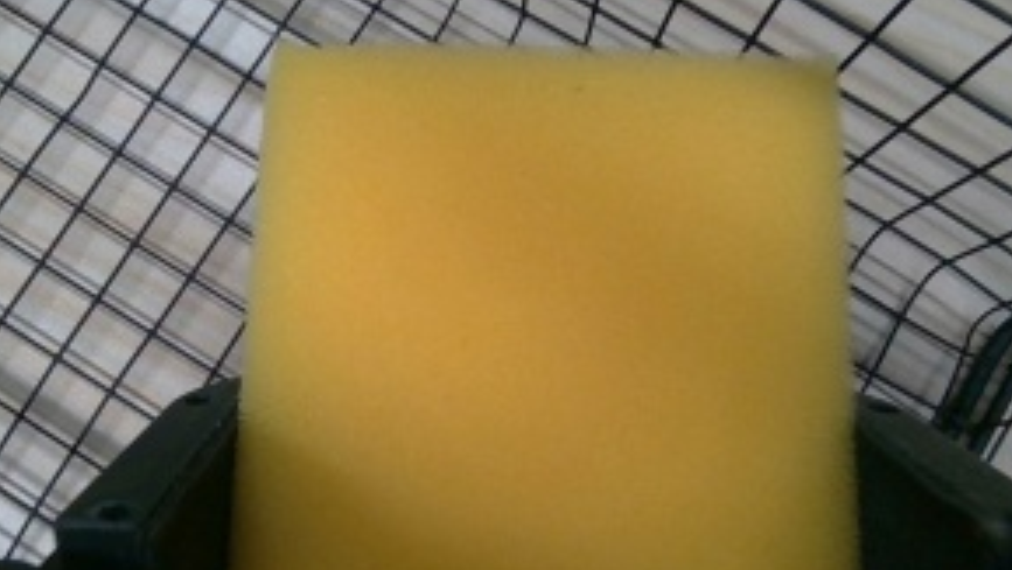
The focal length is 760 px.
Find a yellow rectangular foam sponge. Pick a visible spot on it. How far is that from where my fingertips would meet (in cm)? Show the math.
Where the fingertips would meet: pixel (510, 411), depth ≈ 11.2 cm
Yellow rectangular foam sponge: pixel (548, 550), depth ≈ 8.1 cm
Forward = object depth - fingertip depth = 8.1 - 11.2 = -3.1 cm
Right of the fingertips ≈ 0.2 cm
Down from the fingertips ≈ 1.3 cm
Total distance = √(forward² + right² + down²) = √((-3.1)² + 0.2² + 1.3²) = 3.4 cm
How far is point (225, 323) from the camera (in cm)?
14.3
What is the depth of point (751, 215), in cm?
8.5
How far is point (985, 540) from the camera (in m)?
0.064
